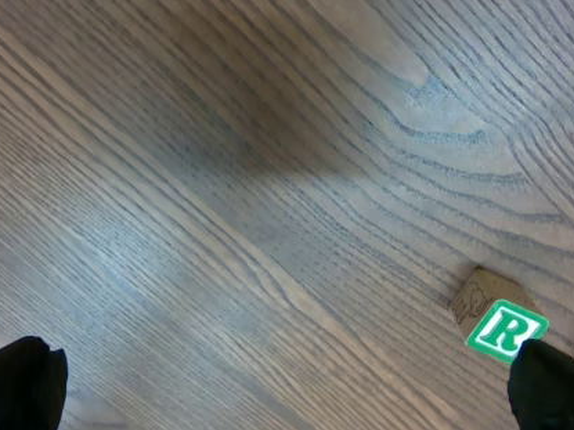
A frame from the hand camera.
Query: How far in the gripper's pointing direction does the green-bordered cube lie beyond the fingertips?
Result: 9.7 centimetres.
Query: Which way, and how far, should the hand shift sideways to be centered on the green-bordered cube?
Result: Right: 10.9 centimetres.
